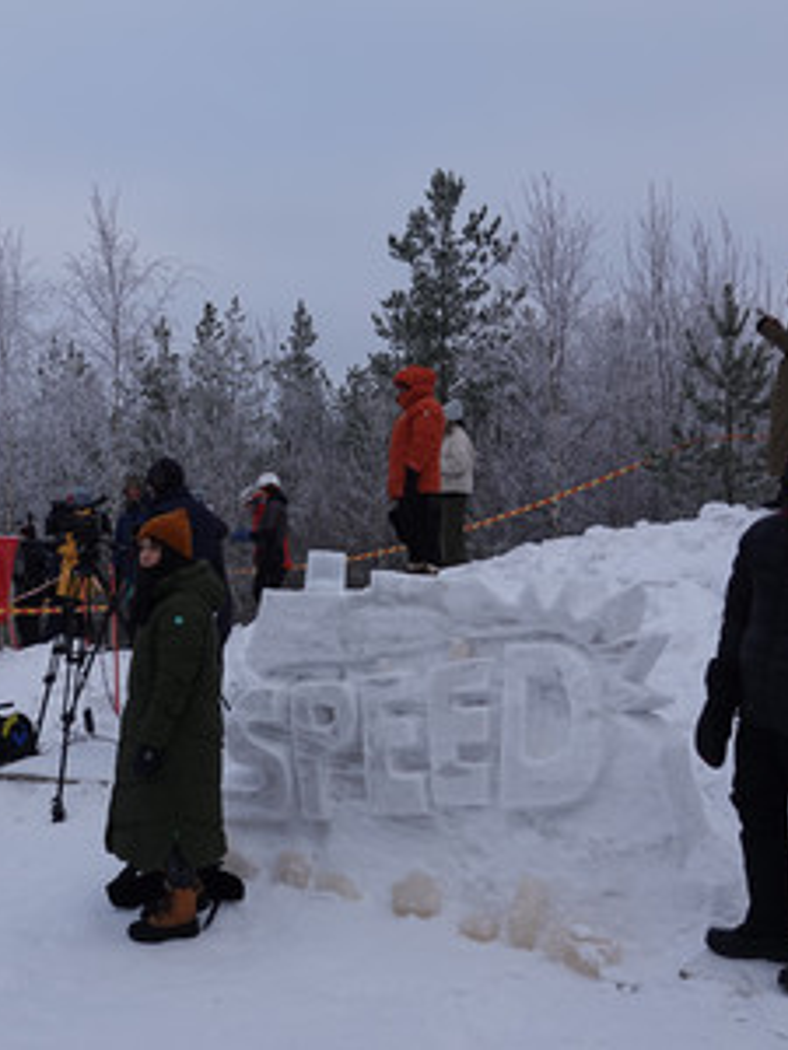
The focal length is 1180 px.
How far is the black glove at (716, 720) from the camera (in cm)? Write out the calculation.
Edges: (726, 664), (706, 766)
True size ≈ 33.9 cm
Size in pixels = √((726 − 706)² + (766 − 664)²) = 104 px
Distance = focal length × true size ÷ size in pixels = 1180 × 33.9 ÷ 104 = 384.6 cm
